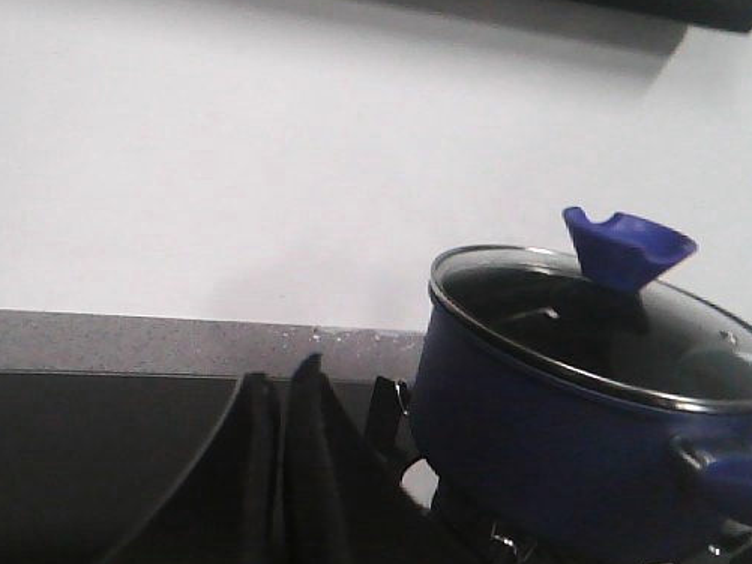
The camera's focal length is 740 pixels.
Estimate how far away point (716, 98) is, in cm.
64.0
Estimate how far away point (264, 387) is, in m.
0.106
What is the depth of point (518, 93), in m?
0.603
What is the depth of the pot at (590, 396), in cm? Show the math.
True span ≈ 14.7 cm
Edges: (587, 219), (587, 558)
Apparent span = 558 - 219 = 339 px
Distance from the camera = focal length · true span / apparent span = 740 · 14.7 / 339 = 32.1 cm
